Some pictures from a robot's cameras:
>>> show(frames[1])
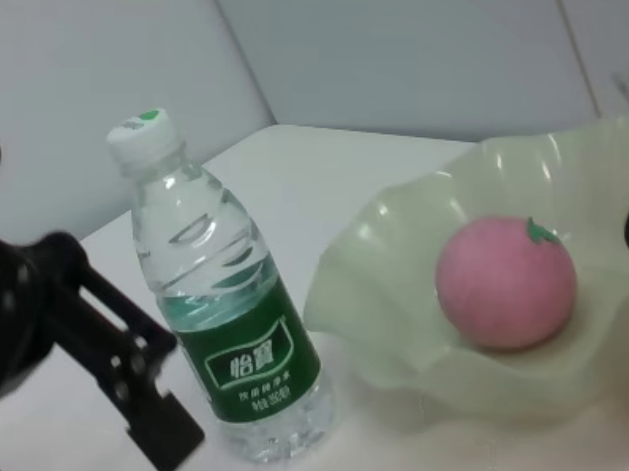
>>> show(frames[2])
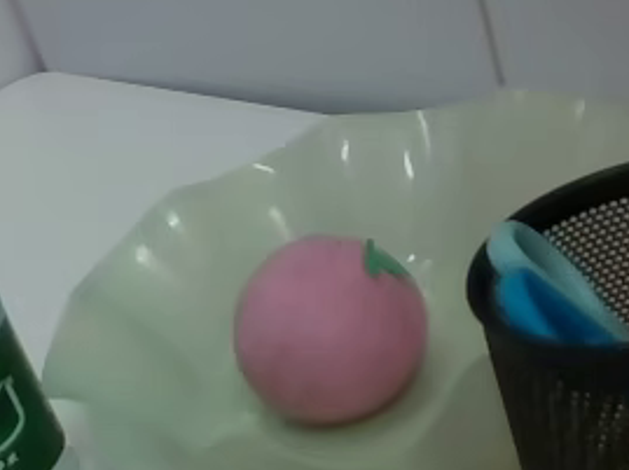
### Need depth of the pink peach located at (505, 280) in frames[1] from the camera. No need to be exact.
Close to 17 in.

